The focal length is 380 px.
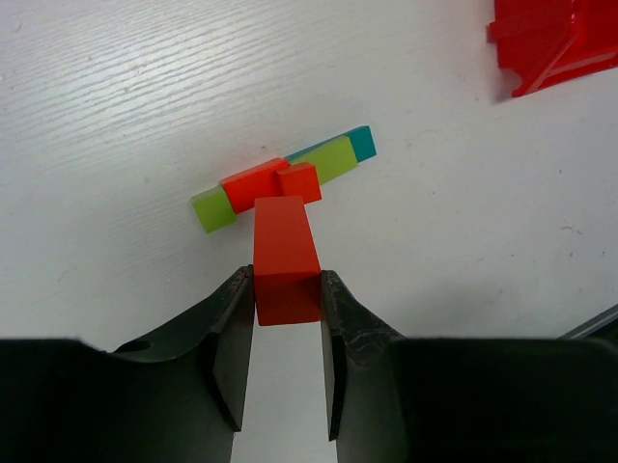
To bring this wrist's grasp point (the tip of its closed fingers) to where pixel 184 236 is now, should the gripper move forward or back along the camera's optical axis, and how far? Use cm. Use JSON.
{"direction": "forward", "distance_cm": 14.6}

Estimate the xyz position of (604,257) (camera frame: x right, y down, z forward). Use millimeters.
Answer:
(363, 26, 449)

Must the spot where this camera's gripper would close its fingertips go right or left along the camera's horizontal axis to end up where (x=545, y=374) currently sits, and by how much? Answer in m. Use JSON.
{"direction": "right", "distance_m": 0.028}

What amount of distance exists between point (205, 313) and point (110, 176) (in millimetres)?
215

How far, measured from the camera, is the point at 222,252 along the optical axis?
12.12 inches

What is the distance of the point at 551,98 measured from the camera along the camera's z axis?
14.32 inches

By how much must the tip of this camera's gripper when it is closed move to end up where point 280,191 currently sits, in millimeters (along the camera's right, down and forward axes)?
(-10, -48, 123)

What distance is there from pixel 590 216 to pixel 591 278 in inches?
3.23

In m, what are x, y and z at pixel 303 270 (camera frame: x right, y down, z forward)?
(0.001, 0.013, 0.136)

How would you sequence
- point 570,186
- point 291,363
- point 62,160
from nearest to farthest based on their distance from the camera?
point 291,363, point 62,160, point 570,186

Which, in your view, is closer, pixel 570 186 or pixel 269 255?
pixel 269 255

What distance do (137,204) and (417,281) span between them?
263 mm

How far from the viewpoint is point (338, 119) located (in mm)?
307

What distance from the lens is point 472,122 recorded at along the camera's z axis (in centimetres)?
34.5

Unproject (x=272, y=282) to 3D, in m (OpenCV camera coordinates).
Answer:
(-0.010, 0.016, 0.126)

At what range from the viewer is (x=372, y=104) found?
1.023 ft

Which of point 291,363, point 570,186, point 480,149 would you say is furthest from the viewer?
point 570,186

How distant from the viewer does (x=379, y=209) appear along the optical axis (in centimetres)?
34.0

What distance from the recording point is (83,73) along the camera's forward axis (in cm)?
24.7

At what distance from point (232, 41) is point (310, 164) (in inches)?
4.14

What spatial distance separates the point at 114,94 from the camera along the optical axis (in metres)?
0.256

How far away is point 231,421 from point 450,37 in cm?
35.0

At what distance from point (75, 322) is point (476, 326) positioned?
1.277 ft

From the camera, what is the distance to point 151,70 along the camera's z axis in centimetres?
25.8

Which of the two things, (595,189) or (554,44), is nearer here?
(554,44)

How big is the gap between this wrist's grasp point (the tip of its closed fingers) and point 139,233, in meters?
0.180

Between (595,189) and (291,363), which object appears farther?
(595,189)
